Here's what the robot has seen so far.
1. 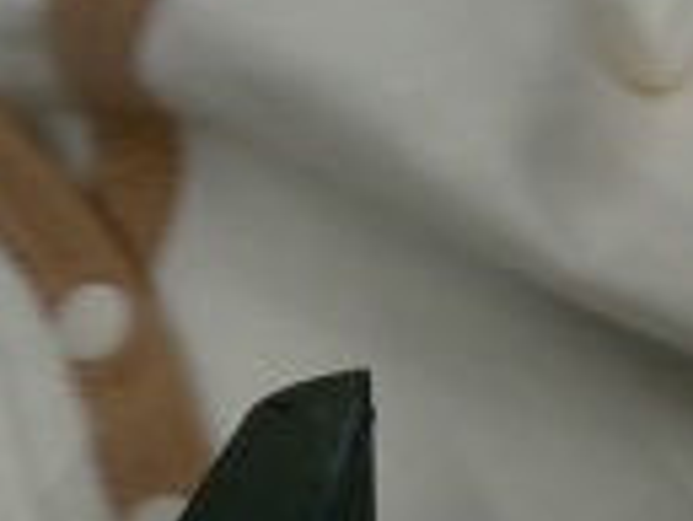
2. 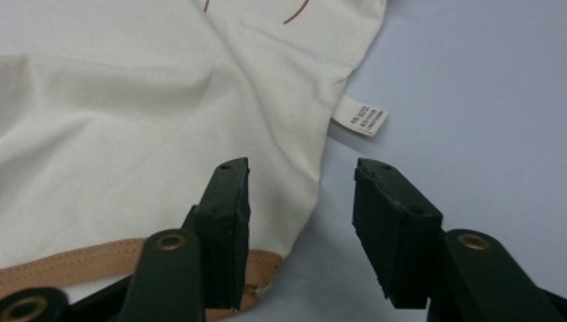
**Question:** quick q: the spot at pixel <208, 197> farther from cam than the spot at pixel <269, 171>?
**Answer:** no

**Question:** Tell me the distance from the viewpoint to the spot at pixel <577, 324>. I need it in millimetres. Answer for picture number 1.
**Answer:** 120mm

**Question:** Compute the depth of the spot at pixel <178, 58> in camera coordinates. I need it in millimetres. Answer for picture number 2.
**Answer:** 163mm

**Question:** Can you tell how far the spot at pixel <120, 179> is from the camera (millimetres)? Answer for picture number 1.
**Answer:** 136mm

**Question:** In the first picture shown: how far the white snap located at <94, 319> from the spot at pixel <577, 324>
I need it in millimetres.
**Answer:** 49mm

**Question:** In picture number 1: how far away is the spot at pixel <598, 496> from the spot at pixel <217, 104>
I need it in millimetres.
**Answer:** 55mm

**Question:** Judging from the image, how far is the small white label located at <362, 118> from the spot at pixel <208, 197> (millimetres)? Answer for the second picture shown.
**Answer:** 92mm

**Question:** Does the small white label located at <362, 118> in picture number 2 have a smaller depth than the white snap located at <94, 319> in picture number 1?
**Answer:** no

